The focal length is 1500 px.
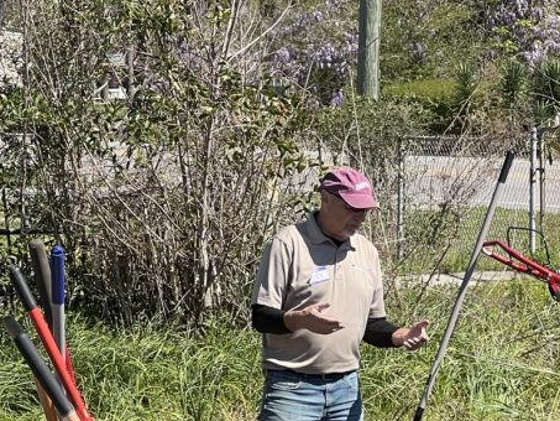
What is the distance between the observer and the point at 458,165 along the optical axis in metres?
10.6

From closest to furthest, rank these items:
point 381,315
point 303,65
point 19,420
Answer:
point 381,315, point 19,420, point 303,65

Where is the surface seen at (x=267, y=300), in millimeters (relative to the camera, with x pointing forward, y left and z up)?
(5772, 48, -346)

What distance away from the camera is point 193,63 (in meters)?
9.28

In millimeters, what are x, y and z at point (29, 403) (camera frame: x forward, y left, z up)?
(8258, 1401, -1072)

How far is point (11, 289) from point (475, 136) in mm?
4027

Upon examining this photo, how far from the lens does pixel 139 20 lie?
9.25m

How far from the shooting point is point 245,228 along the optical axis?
9.36 meters

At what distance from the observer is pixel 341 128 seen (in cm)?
1026

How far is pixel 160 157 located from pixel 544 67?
12.3 m

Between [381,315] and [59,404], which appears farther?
[381,315]

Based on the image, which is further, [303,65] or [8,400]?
[303,65]

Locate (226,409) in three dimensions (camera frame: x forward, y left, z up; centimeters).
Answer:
(812, 29, -108)

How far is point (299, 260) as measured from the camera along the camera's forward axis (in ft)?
19.2

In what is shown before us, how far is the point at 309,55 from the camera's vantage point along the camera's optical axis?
667 inches

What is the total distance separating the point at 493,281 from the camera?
10923 millimetres

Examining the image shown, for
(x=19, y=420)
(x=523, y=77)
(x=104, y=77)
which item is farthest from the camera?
(x=523, y=77)

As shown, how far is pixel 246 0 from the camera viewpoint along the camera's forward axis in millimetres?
9537

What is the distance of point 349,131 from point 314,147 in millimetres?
386

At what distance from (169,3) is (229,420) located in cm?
278

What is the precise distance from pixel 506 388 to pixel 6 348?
298cm

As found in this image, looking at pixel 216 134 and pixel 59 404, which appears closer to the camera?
pixel 59 404

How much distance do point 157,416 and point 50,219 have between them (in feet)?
6.28
